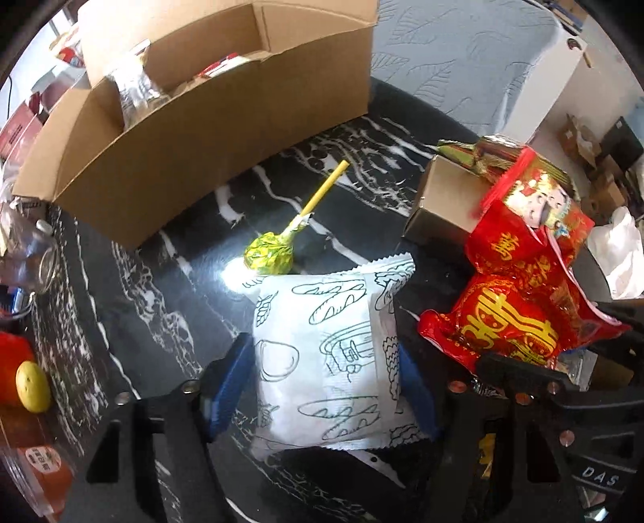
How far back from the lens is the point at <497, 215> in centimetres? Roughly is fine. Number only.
8
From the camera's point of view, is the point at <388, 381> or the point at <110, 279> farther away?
point at <110, 279>
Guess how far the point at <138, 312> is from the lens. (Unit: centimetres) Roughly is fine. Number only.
14
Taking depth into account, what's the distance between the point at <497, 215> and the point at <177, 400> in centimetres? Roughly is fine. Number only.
14
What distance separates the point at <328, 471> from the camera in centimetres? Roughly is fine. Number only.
11
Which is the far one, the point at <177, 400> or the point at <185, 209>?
point at <185, 209>
